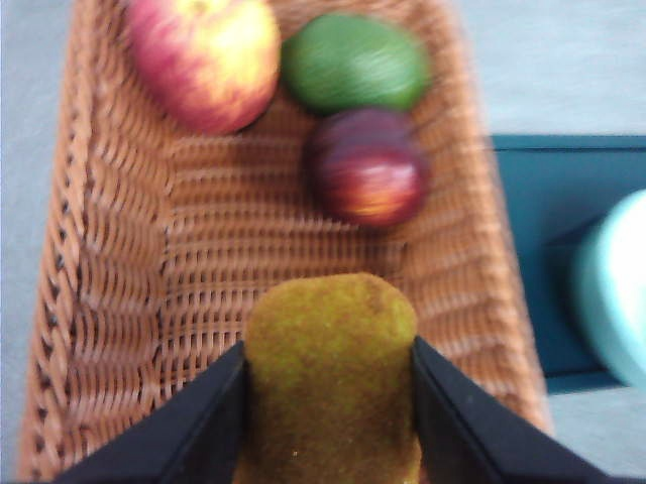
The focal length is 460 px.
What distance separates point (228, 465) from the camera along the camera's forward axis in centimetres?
10.3

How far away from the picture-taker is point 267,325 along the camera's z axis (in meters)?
0.11

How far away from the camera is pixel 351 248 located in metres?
0.26

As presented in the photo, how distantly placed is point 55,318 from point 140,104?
0.12m

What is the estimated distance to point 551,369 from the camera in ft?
0.86

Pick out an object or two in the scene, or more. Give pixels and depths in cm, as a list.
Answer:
- green fruit (353, 63): 23.4 cm
- streaked apple (204, 59): 20.5 cm
- yellowish fruit (332, 378): 9.9 cm
- basket (112, 304): 19.6 cm
- dark red fruit (365, 166): 21.2 cm

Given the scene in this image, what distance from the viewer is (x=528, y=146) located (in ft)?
1.02

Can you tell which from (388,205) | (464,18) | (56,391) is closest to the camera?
(56,391)

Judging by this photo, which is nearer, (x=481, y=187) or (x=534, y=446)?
(x=534, y=446)

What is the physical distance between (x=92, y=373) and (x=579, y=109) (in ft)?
1.14

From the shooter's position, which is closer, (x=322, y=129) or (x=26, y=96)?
(x=322, y=129)

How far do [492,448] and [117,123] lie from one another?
0.685 ft

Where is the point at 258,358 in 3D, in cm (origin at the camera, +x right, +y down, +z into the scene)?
(-1.6, 2.6, 10.4)

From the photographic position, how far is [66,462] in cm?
16.1

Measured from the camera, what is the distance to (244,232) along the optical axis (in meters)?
0.25

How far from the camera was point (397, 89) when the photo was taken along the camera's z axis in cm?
23.6

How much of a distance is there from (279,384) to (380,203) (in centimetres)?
13.2

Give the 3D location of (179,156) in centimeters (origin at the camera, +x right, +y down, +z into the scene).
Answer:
(-8.3, -4.7, 25.3)
